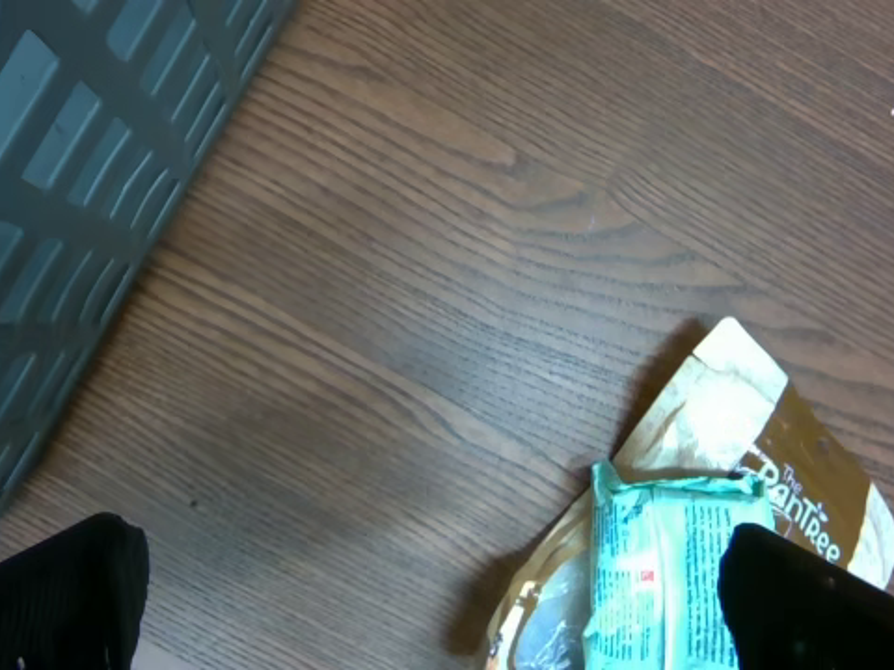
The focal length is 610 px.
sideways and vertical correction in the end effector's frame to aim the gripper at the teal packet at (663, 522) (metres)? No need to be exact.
0.10 metres to the right, then 0.11 metres down
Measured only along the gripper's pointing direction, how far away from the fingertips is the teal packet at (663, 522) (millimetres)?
120 millimetres
